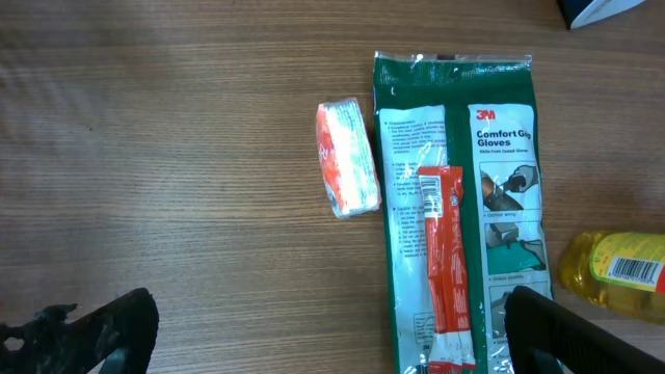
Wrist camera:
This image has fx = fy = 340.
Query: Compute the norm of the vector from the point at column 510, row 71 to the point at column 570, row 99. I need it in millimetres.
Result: Around 67 millimetres.
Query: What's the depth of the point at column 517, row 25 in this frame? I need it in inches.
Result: Around 11.6 inches.
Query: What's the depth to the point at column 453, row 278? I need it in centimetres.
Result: Around 24.7 centimetres.
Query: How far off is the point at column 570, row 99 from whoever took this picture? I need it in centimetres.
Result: Around 29.3 centimetres.
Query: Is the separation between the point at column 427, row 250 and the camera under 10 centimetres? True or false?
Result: False.
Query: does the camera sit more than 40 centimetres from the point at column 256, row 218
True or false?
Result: False.
